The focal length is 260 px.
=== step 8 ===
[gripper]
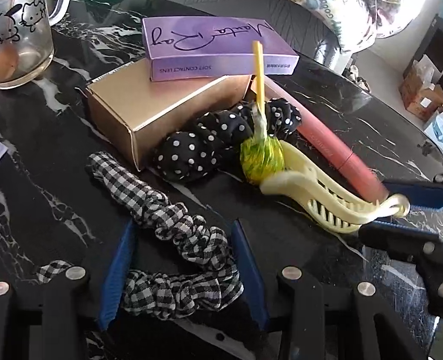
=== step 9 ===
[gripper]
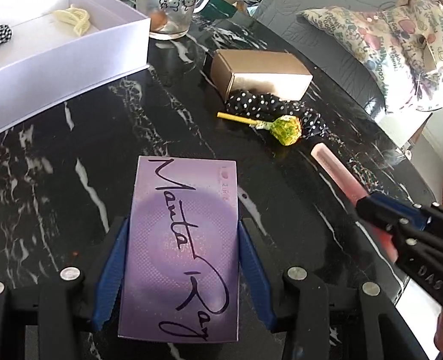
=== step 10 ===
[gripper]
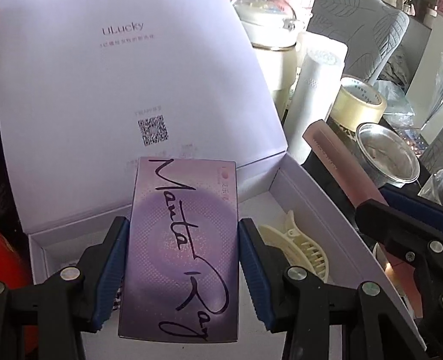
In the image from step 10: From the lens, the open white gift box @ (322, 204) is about 207 millimeters away.
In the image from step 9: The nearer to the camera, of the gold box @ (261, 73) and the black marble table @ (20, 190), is the black marble table.
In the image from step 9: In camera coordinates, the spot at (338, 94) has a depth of 335 millimeters.
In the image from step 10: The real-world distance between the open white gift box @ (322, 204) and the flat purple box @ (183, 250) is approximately 140 millimeters.
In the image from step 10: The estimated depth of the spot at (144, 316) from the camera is 93 millimeters.
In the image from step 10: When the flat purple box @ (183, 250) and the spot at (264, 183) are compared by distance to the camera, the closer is the flat purple box @ (183, 250).
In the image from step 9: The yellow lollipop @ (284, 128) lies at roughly 224 millimeters from the camera.
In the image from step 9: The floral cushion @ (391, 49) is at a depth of 351 millimeters.
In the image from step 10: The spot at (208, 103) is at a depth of 197 millimeters.
